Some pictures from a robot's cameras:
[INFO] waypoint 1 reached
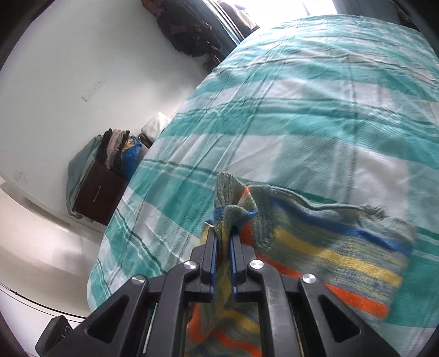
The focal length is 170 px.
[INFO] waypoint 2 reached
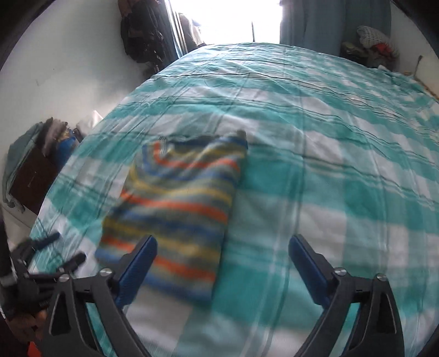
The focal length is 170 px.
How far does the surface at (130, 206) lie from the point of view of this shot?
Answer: ~8.9 in
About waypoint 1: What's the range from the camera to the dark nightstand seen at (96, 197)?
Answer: ~39.2 in
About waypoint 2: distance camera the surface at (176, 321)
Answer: ~5.7 in
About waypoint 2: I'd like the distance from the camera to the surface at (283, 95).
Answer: ~15.4 in
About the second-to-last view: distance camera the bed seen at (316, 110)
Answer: ~8.1 in
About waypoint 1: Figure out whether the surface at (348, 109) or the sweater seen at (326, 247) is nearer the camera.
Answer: The sweater seen at (326, 247)
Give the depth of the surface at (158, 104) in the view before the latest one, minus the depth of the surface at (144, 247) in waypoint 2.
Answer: 59.2 in
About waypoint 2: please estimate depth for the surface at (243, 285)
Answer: ~6.6 in
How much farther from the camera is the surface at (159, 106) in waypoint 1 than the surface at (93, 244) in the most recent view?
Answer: 55.1 in
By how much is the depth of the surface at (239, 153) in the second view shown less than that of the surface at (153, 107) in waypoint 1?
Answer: 51.9 in
